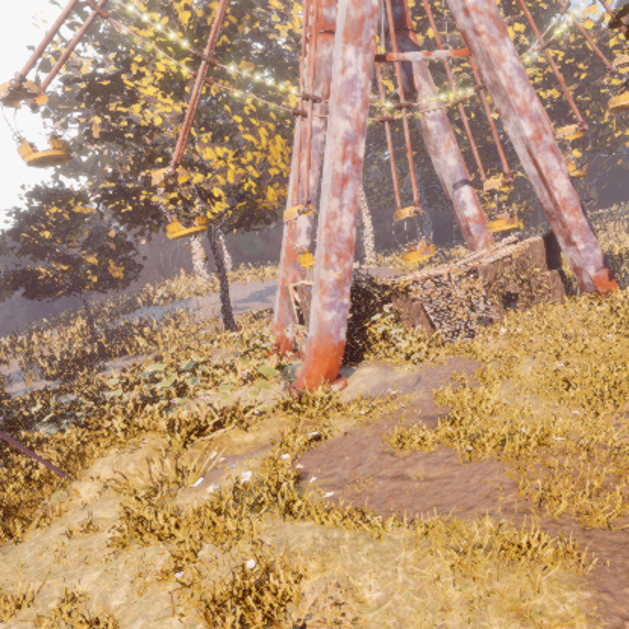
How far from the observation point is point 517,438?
944 centimetres

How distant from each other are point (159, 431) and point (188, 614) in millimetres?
7972

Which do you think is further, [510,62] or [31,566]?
[510,62]

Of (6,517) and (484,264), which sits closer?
(6,517)

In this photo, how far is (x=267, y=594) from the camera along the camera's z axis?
22.0 feet

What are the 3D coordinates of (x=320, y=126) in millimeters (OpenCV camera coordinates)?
(519, -9346, 26175)

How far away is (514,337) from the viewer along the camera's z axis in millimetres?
20209

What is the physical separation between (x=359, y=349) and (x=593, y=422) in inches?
491

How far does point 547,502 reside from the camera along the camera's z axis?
8123 mm

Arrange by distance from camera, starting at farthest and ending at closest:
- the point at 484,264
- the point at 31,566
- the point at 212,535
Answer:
the point at 484,264
the point at 31,566
the point at 212,535

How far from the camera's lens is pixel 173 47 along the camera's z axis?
29.9 m

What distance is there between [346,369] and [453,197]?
1399cm

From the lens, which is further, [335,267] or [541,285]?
[541,285]

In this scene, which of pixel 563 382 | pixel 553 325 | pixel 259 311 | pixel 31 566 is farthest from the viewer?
pixel 259 311

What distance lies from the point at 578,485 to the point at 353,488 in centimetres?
452

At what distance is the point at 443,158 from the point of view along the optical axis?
28.2m

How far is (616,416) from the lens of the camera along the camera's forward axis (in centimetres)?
1165

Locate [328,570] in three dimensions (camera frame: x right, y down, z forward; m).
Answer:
(0.22, 3.89, 6.94)

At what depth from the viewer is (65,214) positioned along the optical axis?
36865mm

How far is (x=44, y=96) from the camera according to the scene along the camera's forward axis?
2111 centimetres

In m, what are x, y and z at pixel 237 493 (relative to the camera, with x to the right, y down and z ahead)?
(-1.67, 4.00, 10.60)

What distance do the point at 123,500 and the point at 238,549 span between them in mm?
6022

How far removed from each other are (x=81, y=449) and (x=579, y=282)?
2294cm
